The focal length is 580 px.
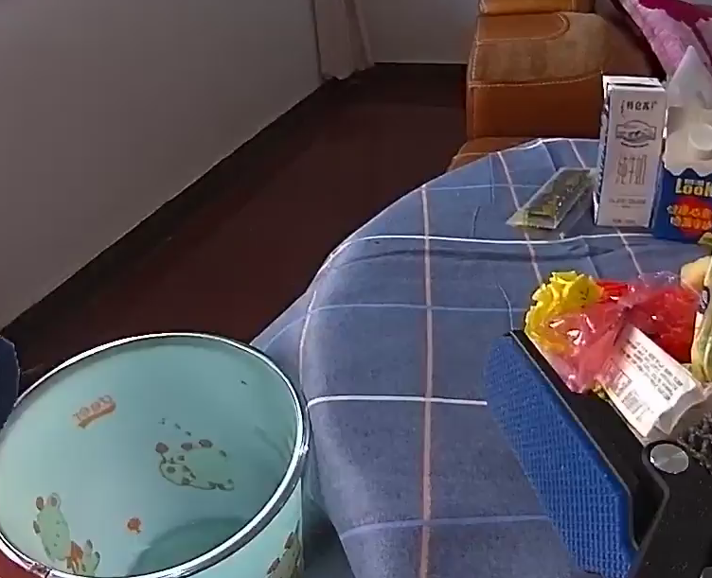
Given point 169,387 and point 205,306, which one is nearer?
point 169,387

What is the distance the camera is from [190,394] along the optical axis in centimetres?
46.7

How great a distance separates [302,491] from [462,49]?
2.684 metres

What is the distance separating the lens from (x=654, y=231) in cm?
49.0

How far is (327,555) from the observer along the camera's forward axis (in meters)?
0.382

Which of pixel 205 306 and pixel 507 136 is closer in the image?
pixel 507 136

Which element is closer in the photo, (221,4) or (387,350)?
(387,350)

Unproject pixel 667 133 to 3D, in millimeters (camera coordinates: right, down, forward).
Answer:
(281, -119, 452)

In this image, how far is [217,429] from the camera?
487mm

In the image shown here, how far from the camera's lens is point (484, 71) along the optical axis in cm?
123.1

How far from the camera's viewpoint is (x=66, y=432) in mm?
418

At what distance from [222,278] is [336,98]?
1.416 m

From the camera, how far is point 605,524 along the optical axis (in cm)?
7.7

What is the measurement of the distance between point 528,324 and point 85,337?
1329mm

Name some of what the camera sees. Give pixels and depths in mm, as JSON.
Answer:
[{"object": "mint green bin", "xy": [146, 487], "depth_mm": 493}]

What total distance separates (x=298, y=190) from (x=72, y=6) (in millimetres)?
1011

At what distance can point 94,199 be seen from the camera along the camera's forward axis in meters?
1.454

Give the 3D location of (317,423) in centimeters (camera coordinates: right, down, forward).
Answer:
(-2.2, 8.4, 35.9)
